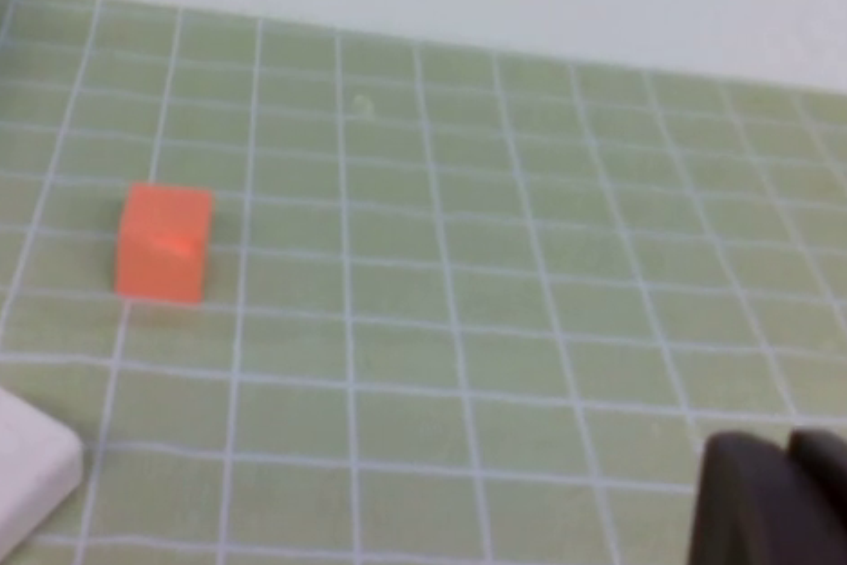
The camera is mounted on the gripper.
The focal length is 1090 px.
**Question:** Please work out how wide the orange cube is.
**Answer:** About 3.8 cm, judging by the image.

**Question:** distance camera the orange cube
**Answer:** 46.7 cm from the camera.

